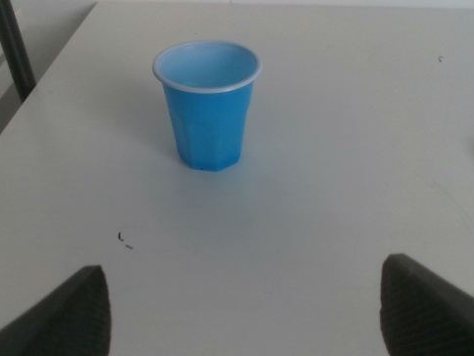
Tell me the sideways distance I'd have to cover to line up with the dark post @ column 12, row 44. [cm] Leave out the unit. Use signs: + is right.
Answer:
-20.4
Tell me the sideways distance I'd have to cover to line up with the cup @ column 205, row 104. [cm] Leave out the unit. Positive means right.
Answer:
-2.2
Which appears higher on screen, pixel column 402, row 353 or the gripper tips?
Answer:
the gripper tips
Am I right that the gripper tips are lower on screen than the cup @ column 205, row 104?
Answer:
yes
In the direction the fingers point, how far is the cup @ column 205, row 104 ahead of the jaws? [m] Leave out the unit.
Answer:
0.192
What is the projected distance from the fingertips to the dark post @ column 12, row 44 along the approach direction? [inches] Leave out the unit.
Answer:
12.7
